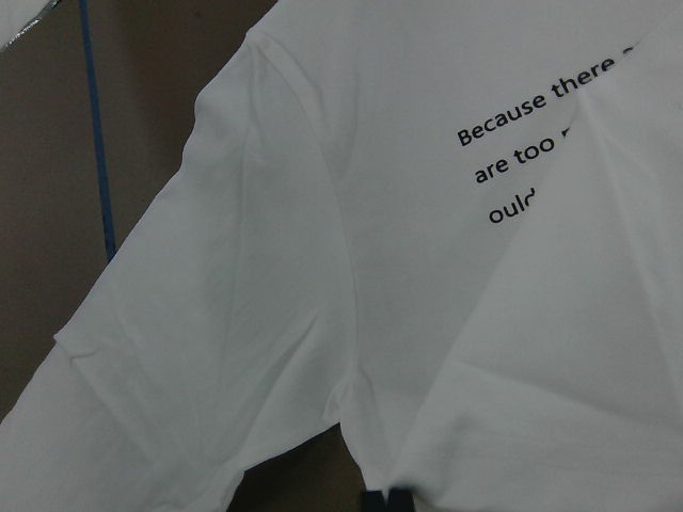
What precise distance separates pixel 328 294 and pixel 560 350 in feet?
0.420

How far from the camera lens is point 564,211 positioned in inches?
8.72

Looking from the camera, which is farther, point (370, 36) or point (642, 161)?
point (370, 36)

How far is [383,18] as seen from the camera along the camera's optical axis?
11.71 inches

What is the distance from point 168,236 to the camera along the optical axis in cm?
34.9

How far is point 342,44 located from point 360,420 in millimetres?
225

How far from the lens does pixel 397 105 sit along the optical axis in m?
0.284

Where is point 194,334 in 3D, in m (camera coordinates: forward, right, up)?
(0.324, -0.097, -0.053)

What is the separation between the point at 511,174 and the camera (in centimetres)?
24.8

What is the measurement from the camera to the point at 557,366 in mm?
204

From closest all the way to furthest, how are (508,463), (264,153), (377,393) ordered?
(508,463)
(377,393)
(264,153)

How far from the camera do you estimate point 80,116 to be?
0.421 metres

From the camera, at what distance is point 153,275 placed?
1.147 ft

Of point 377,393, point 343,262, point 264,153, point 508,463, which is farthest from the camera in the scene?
point 264,153

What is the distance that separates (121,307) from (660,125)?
0.347m

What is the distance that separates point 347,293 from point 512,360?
10.3 cm

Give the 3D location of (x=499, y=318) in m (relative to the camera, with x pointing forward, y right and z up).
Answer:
(0.212, 0.067, -0.027)

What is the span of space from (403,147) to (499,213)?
0.067 m

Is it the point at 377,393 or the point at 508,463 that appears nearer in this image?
the point at 508,463

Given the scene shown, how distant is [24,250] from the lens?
1.405ft

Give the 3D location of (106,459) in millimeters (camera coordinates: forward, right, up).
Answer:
(343, -165, -143)

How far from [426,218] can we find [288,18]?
17.5 cm
